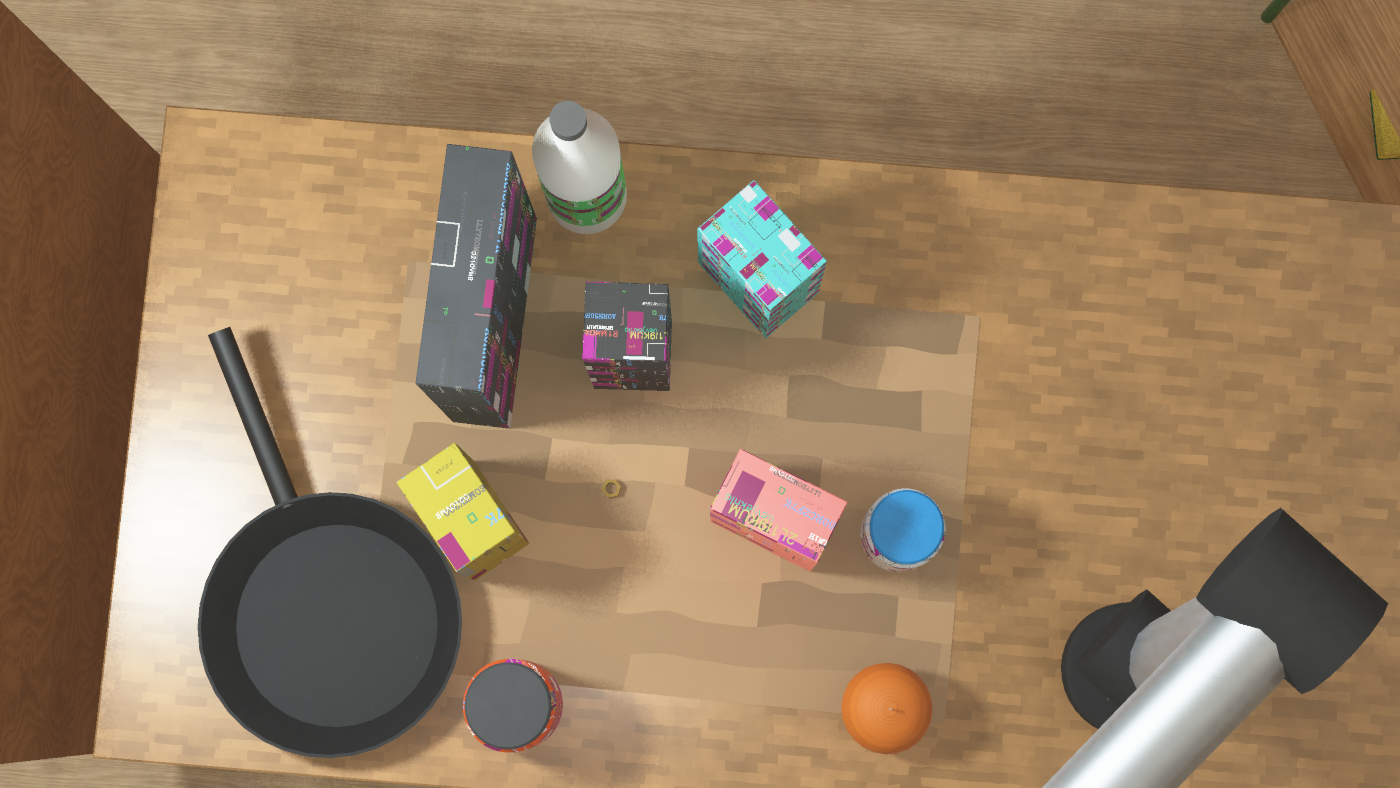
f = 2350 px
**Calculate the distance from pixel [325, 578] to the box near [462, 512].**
0.7 ft

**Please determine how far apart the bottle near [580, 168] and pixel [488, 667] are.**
1.4 ft

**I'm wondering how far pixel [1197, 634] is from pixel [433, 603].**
2.5 ft

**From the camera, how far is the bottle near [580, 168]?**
6.6 ft

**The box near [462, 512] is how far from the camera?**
6.6 ft

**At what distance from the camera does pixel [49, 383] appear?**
7.1 ft

